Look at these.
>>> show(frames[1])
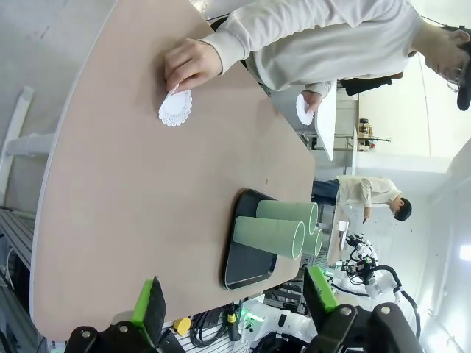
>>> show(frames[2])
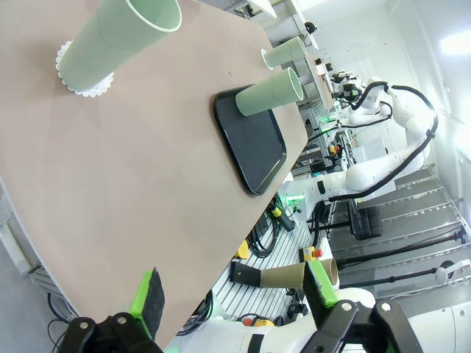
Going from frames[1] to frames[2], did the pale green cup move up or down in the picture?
Up
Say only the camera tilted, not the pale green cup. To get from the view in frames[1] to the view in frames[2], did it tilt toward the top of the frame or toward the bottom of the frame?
Toward the bottom of the frame
